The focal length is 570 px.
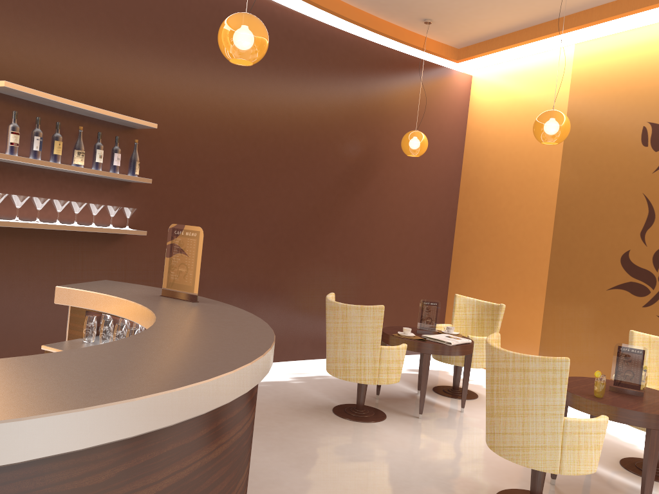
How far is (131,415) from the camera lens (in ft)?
4.63

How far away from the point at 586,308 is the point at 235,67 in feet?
14.0

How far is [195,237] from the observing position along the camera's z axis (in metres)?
3.14

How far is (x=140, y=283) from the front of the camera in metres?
4.92

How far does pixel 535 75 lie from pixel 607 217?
196 centimetres

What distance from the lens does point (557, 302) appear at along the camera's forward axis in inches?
242

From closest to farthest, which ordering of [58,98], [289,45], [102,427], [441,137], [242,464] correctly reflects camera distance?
[102,427]
[242,464]
[58,98]
[289,45]
[441,137]

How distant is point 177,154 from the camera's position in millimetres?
5083

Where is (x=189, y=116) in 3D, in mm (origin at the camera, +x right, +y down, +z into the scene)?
(-1261, -1179, 5140)

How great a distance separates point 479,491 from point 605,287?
2920 millimetres

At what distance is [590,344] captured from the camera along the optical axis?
5775 mm

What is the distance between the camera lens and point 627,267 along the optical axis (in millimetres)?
5508

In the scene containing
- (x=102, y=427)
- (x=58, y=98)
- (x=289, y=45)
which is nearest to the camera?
(x=102, y=427)

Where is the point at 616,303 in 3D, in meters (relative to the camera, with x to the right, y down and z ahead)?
(2.80, 0.55, 5.57)

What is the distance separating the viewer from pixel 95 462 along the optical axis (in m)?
1.40

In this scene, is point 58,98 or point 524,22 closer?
point 58,98

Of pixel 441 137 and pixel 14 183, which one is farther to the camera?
pixel 441 137

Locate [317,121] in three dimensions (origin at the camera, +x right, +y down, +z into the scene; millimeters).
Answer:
(-130, -1371, 6220)

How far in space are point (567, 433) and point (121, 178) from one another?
3.52 metres

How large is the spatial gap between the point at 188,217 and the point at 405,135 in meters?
2.57

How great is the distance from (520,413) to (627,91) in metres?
3.93

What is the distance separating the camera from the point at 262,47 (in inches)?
130
